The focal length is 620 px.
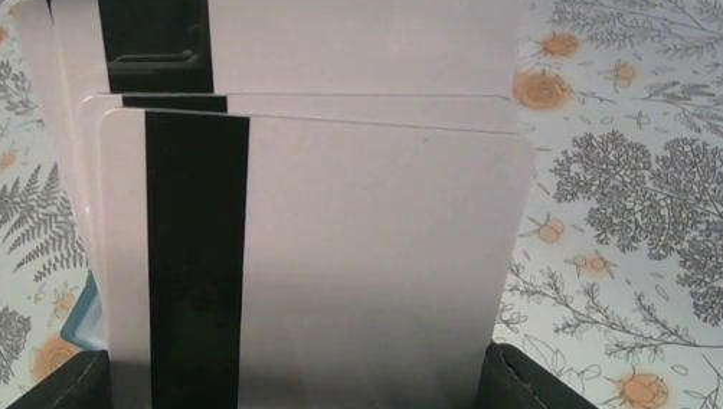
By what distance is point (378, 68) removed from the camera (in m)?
0.074

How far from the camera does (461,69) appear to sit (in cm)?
7.5

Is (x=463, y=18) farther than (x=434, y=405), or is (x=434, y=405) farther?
(x=434, y=405)

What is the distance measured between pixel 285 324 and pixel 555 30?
39.7cm

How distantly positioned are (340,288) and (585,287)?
0.981ft

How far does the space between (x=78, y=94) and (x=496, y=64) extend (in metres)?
0.051

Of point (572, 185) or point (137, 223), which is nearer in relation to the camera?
point (137, 223)

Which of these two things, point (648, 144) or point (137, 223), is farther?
point (648, 144)

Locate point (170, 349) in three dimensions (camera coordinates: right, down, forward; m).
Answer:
(-0.027, 0.020, 0.085)

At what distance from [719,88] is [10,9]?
1.999 ft

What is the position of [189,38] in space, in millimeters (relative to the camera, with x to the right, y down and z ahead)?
(-20, -20, 70)

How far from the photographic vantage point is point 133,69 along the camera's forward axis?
0.071 metres

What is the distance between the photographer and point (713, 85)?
15.41 inches

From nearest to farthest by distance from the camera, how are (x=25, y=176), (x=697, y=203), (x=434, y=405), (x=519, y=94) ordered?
(x=434, y=405) → (x=697, y=203) → (x=519, y=94) → (x=25, y=176)

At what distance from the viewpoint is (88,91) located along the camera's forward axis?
7.2 centimetres

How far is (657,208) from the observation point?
1.200ft

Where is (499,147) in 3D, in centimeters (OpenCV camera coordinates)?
(1.7, -0.7, 7.8)

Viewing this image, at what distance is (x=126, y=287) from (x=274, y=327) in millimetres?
21

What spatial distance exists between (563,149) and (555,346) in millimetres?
120

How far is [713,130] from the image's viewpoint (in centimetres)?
38.0

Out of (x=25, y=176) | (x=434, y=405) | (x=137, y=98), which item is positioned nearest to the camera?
(x=137, y=98)

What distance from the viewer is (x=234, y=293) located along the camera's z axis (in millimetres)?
82

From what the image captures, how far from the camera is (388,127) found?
0.076 meters
